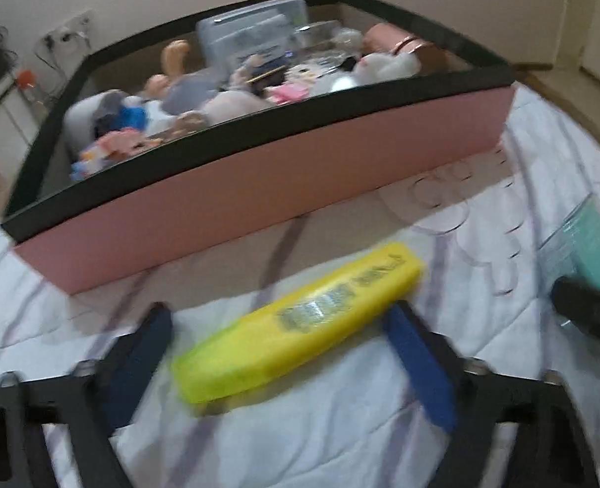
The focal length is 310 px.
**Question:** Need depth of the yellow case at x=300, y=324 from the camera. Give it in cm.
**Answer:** Roughly 10.4 cm

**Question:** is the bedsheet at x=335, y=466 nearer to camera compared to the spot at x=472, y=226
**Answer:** Yep

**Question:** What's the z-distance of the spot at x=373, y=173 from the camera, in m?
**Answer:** Roughly 0.139 m

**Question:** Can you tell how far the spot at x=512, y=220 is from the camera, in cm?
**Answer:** Roughly 13.3 cm

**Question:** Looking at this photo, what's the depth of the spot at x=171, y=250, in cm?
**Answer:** Roughly 13.0 cm

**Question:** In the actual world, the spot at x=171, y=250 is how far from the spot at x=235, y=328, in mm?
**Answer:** Roughly 51 mm

